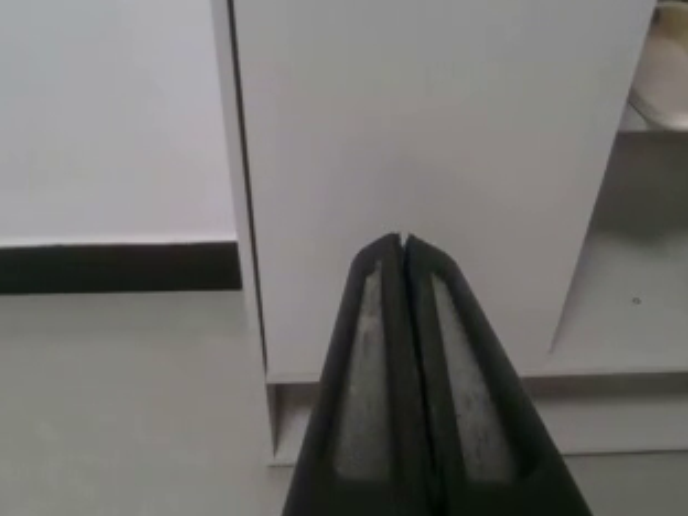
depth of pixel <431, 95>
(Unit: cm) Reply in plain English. That's 41 centimetres.
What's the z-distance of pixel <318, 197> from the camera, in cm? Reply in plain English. Its depth is about 44 centimetres.
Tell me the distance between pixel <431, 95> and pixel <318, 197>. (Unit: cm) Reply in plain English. Roughly 9 centimetres in a straight line.
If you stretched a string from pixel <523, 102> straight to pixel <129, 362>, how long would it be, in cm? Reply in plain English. Roughly 50 centimetres.
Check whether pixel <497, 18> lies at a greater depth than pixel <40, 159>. no
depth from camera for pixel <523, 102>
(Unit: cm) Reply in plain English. 42 centimetres from the camera.
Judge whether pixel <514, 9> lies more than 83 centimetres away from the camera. no
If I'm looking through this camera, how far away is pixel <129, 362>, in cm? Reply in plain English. Estimated at 74 centimetres.
